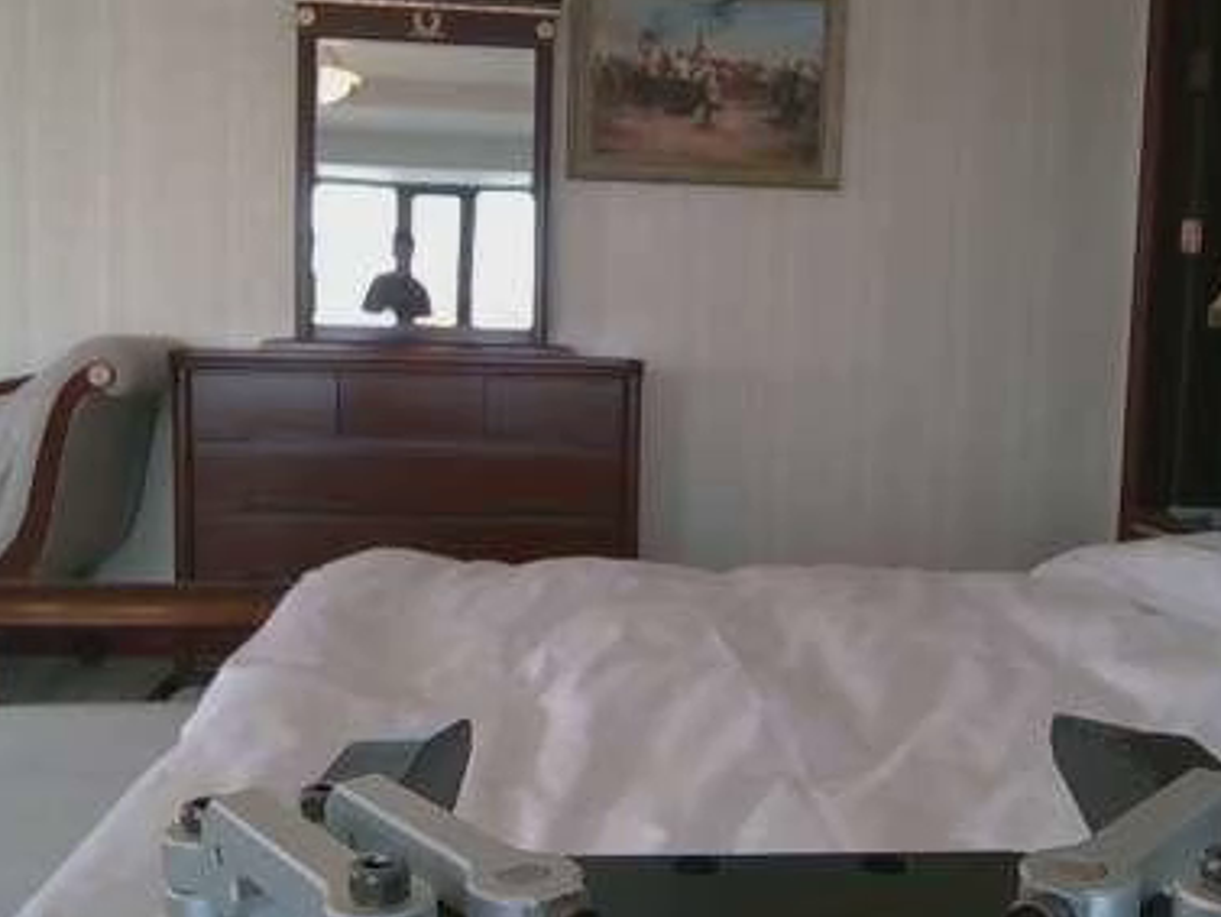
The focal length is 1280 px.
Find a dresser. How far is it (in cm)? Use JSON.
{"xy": [325, 452], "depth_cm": 317.0}
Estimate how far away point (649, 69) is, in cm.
367.0
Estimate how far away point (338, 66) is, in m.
3.517
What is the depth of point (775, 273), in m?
3.799
